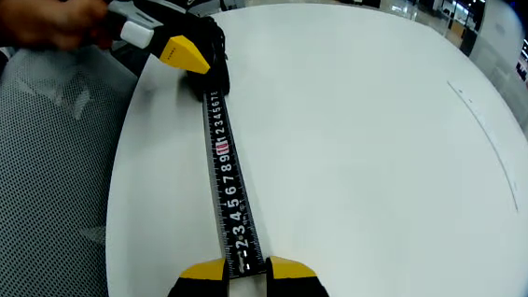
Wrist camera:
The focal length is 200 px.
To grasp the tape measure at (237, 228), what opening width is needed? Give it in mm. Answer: Around 24 mm, I'd say.
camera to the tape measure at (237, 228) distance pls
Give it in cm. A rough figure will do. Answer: Maybe 13 cm.
